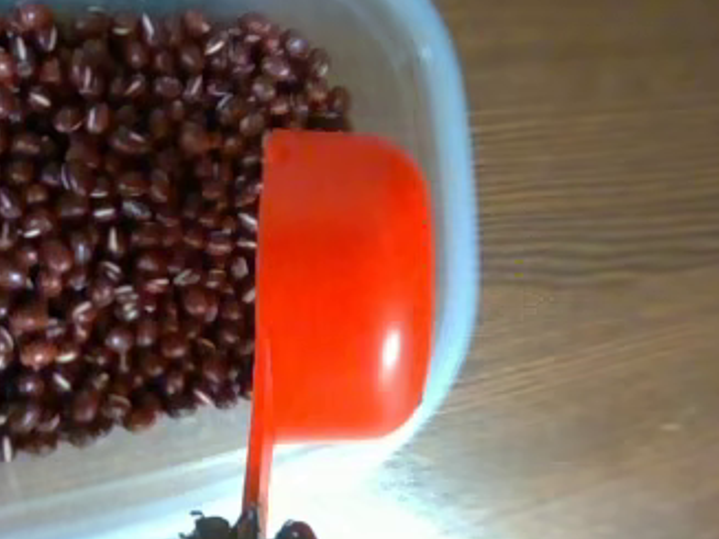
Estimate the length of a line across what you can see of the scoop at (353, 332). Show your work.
Real size ~ 2.6 cm
Opposite edges: (255, 327), (429, 337)
Size in pixels = sqrt((429 - 255)**2 + (337 - 327)**2) = 174 px
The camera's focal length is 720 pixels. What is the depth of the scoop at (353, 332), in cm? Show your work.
Depth = focal length * real size / size in pixels = 720 * 2.6 / 174 = 10.8 cm
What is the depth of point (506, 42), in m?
0.25
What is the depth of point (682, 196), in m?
0.29
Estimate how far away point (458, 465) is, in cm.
25.7
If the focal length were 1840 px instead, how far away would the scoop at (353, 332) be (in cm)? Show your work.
Depth = focal length * real size / size in pixels = 1840 * 2.6 / 174 = 27.5 cm
